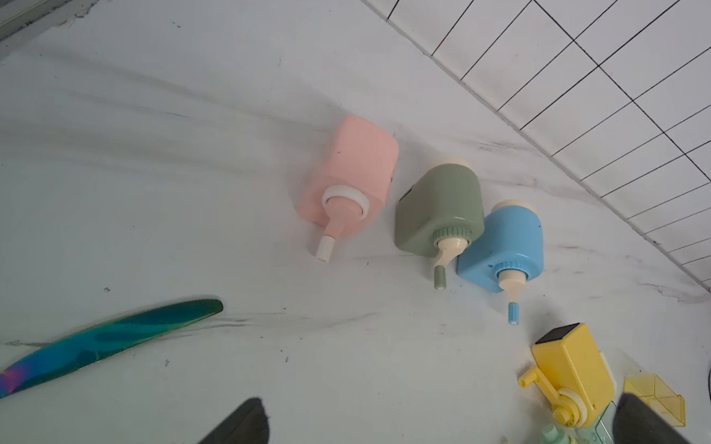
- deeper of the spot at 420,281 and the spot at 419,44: The spot at 419,44.
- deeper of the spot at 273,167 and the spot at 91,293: The spot at 273,167.
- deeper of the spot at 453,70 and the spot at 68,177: The spot at 453,70.
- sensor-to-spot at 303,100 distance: 37 cm.
